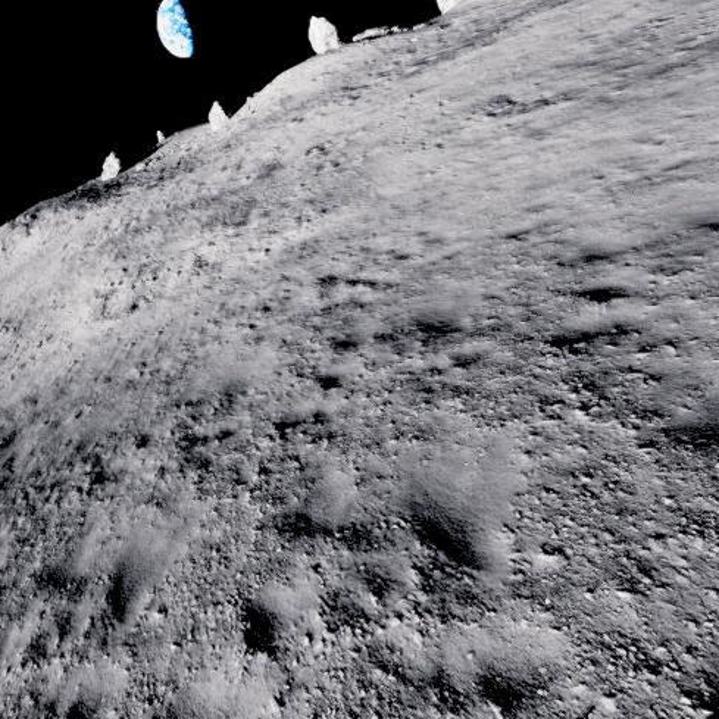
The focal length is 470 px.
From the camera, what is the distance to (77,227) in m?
44.2

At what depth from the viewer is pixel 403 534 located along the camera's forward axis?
4.49 metres

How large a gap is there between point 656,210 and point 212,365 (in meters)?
9.05

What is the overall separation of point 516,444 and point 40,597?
21.7 ft

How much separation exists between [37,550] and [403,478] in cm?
632

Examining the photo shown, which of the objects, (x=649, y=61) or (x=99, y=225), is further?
(x=99, y=225)

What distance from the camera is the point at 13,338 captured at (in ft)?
80.3

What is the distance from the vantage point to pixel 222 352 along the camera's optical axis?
11369 mm

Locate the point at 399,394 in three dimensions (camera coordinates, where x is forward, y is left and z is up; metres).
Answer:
(6.55, -0.54, -0.50)

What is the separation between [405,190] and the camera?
50.0 feet

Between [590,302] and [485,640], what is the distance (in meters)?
4.70

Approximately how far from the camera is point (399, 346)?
7740mm

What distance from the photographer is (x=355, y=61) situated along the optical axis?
1597 inches

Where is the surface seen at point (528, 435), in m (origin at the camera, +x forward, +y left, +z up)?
(4.89, -1.74, -0.80)

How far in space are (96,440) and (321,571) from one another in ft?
25.6

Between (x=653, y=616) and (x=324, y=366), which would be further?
(x=324, y=366)

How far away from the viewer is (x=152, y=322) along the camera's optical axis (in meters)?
16.6

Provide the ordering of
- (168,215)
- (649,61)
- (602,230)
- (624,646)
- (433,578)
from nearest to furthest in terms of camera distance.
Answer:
(624,646)
(433,578)
(602,230)
(649,61)
(168,215)

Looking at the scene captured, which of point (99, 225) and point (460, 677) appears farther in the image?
point (99, 225)

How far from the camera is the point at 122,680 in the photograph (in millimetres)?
4415

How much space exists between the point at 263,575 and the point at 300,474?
145 centimetres

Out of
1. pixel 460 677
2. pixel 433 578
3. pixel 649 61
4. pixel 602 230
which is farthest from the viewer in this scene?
pixel 649 61

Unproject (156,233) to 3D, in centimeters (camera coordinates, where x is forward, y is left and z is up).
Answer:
(2858, 1232, 760)
